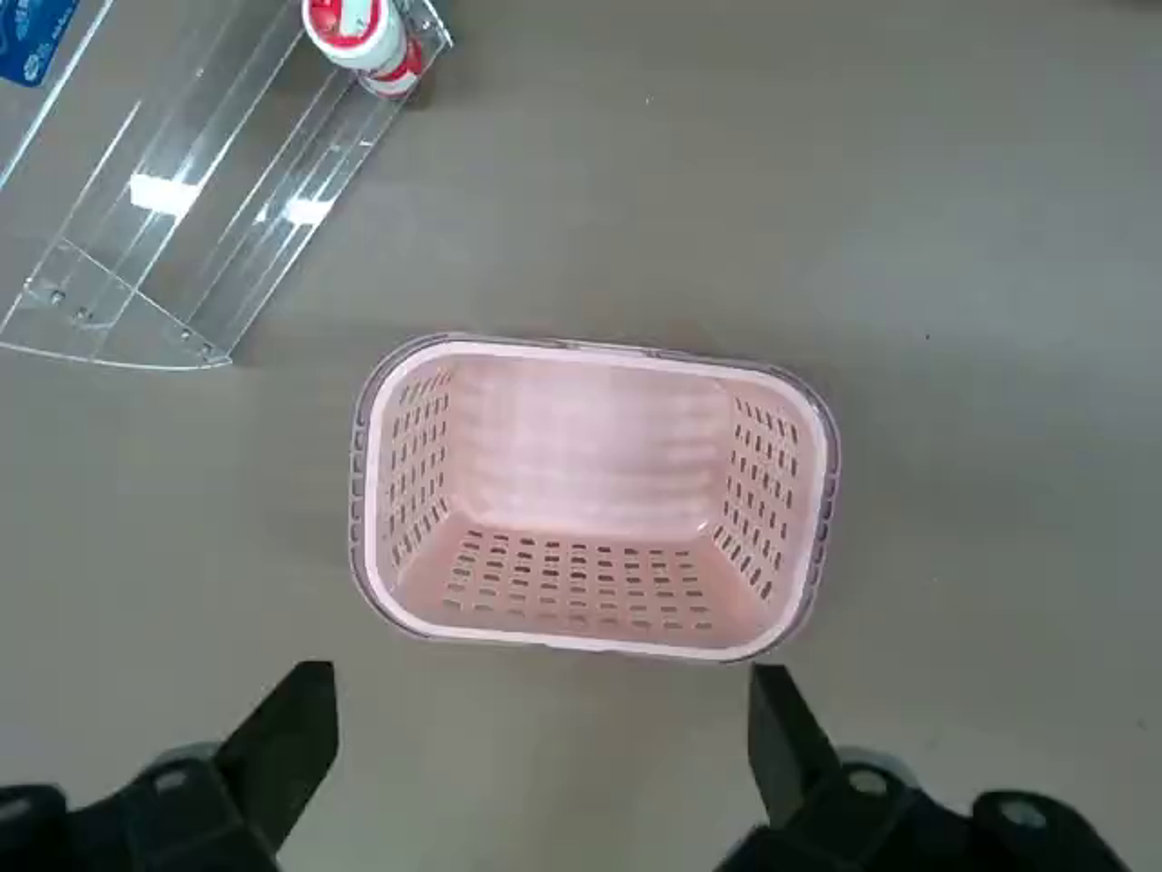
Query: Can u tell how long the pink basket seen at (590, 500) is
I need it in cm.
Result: At its longest, the pink basket seen at (590, 500) measures roughly 29.8 cm.
